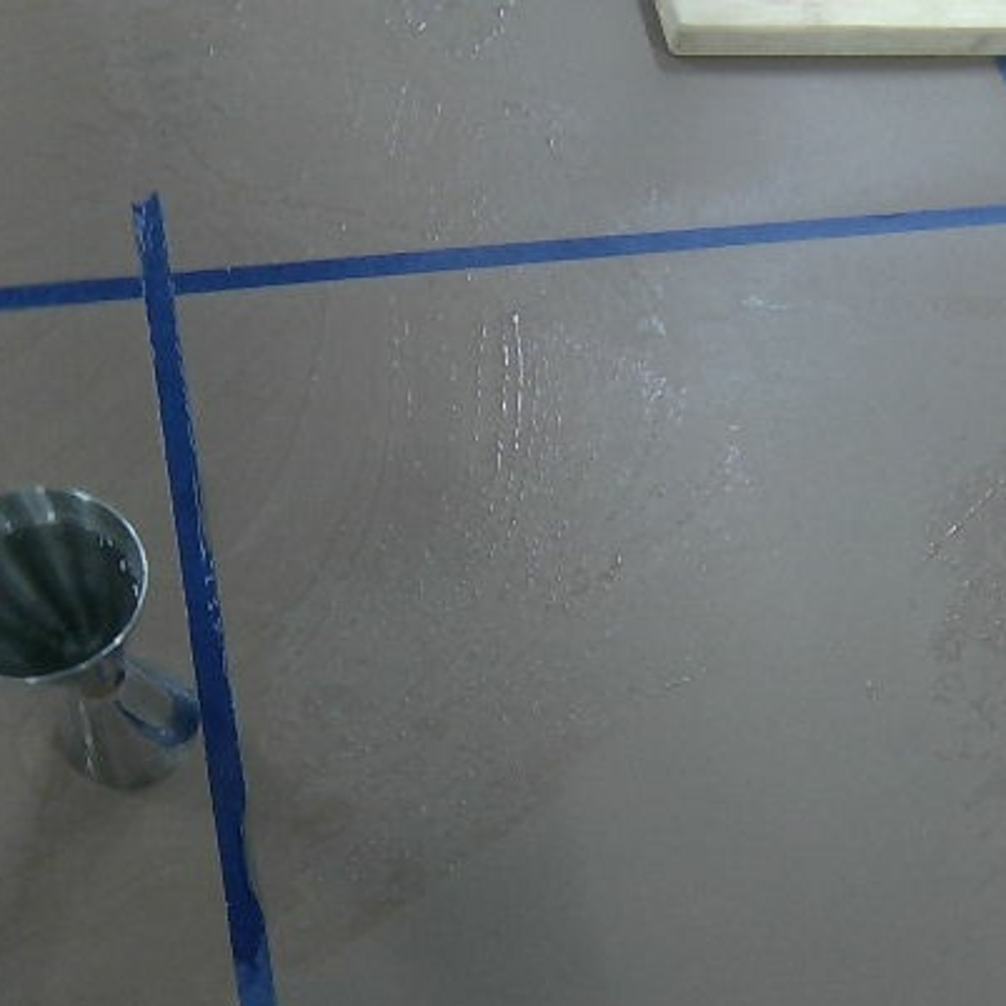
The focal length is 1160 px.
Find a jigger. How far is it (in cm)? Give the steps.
Pixel: (33, 576)
Endpoints: (27, 684), (143, 552)
Size in the image = sqrt((143 - 27)^2 + (684 - 552)^2) = 176 px
Physical size: about 4.3 cm
Distance = focal length * physical size / size in the image = 1160 * 4.3 / 176 = 28.3 cm
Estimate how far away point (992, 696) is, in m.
0.433
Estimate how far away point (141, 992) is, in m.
0.341
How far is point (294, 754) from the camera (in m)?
0.375
